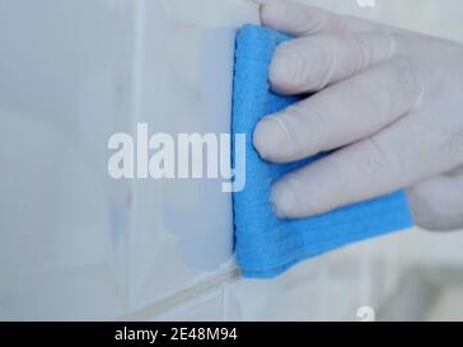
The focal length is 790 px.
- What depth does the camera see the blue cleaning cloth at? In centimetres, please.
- 34.6 centimeters
